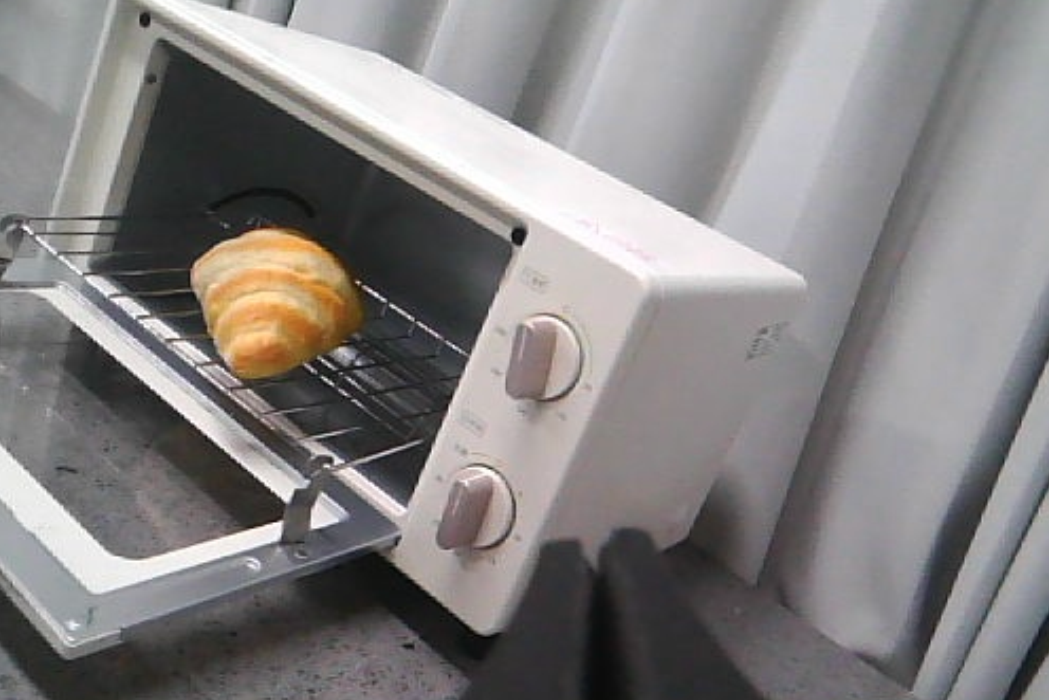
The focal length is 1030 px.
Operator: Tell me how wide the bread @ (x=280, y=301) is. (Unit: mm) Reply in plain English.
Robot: The breadth of the bread @ (x=280, y=301) is about 71 mm.
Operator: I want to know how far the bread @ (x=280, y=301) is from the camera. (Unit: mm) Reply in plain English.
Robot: The bread @ (x=280, y=301) has a depth from the camera of 486 mm.
